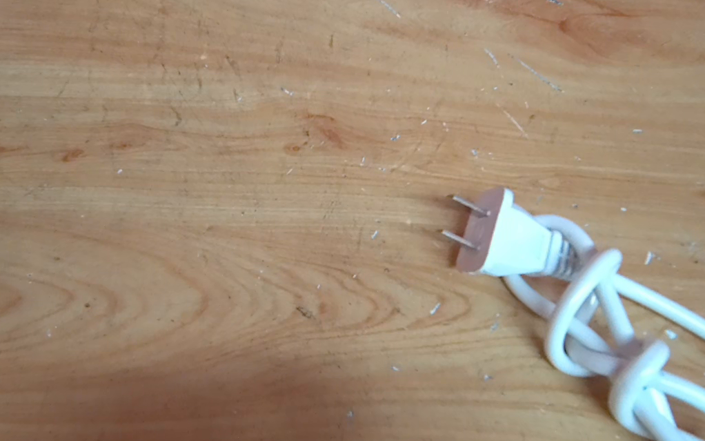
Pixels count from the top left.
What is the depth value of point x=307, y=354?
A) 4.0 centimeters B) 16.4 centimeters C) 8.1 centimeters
B) 16.4 centimeters
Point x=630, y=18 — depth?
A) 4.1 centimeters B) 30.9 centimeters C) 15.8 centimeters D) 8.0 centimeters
B) 30.9 centimeters
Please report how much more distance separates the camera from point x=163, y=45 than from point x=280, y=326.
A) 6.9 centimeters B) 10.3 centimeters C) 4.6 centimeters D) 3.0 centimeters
A) 6.9 centimeters
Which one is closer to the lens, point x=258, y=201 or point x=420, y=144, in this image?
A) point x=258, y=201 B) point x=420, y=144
A) point x=258, y=201
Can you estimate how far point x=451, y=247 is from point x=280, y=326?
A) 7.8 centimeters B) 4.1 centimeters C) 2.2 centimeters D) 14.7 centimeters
A) 7.8 centimeters
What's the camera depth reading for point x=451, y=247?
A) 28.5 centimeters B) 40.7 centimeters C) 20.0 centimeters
C) 20.0 centimeters
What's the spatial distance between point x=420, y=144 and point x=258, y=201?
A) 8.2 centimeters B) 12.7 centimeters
A) 8.2 centimeters
